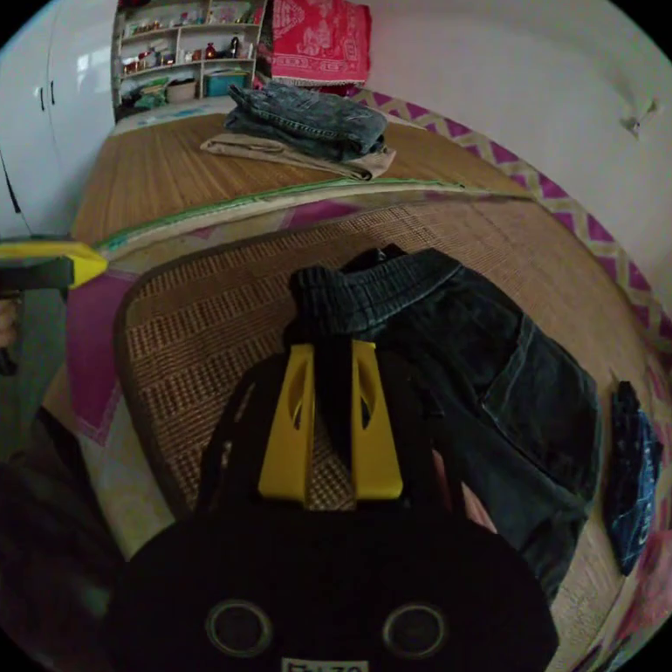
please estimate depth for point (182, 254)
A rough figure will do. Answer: 40 centimetres
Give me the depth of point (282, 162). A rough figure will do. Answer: 61 centimetres
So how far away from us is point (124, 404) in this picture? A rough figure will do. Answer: 26 centimetres
